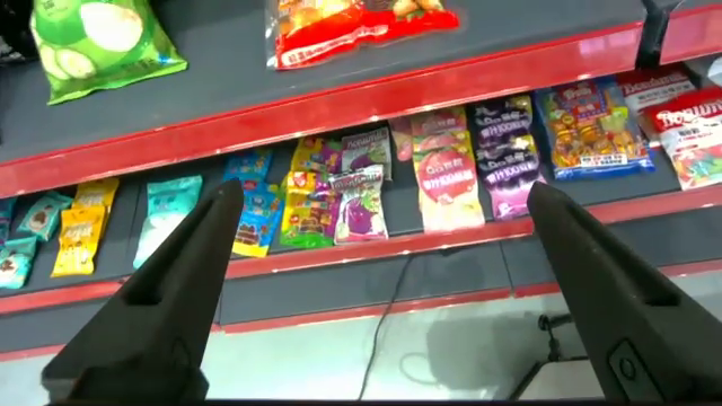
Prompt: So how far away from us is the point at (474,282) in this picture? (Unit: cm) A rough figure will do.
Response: Its depth is about 101cm.

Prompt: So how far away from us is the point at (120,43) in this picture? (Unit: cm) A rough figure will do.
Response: Its depth is about 37cm.

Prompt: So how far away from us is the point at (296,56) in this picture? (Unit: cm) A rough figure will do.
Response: Its depth is about 35cm.

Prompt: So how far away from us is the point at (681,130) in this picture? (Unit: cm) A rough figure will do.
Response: Its depth is about 64cm.

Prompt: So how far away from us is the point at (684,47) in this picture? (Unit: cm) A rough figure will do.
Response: Its depth is about 31cm.

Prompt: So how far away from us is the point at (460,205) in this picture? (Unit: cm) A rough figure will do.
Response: Its depth is about 68cm.

